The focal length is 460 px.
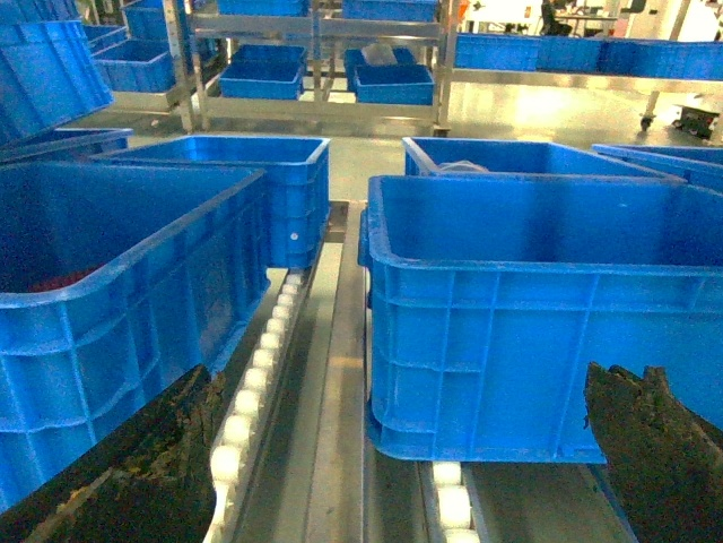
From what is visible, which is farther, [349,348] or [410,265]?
[349,348]

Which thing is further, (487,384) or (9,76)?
(9,76)

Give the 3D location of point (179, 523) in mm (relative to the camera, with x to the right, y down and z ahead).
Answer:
(-33, 41, 77)

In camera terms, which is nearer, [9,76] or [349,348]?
[349,348]

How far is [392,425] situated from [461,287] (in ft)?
0.382

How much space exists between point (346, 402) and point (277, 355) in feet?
0.487

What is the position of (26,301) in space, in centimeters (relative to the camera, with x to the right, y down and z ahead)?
(-16.1, 0.9, 21.0)

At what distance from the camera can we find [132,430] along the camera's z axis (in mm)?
75

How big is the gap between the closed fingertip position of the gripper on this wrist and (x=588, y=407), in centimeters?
4.1

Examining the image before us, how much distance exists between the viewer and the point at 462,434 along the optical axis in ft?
1.089

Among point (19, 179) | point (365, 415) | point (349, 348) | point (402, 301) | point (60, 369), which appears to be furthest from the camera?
point (19, 179)

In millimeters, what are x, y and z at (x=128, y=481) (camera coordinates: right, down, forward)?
(-38, 31, 70)

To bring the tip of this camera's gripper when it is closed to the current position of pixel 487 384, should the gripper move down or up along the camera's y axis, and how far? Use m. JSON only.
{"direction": "down", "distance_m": 0.048}

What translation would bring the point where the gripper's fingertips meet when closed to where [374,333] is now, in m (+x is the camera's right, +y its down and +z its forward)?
(-0.008, 0.014, 0.230)

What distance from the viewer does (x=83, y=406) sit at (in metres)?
0.242

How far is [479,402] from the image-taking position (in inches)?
12.56

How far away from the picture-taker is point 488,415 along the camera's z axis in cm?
32.6

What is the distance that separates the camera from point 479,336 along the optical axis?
0.298 metres

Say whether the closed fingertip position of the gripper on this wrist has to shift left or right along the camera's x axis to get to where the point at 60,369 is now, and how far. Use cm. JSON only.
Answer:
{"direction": "left", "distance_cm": 16.9}

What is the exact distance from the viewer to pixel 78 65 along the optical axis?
0.860 m

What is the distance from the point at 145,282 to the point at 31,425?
9.7 centimetres

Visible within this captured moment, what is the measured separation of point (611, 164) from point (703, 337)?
1.858 ft

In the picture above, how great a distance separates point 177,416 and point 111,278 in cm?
19.2

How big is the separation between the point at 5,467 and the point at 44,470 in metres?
0.020

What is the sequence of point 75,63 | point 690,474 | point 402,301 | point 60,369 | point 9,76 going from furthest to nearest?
point 75,63
point 9,76
point 402,301
point 60,369
point 690,474

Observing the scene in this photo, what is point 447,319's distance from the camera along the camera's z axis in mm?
291

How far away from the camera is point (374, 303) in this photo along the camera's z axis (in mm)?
319
